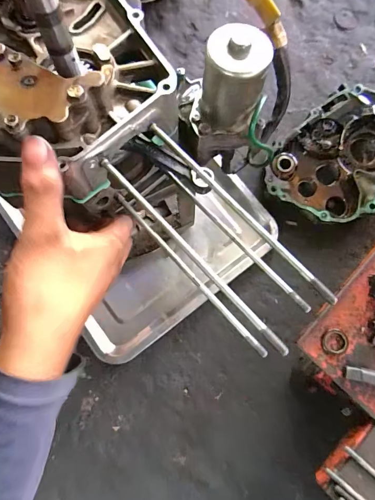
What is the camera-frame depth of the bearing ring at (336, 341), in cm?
34.6
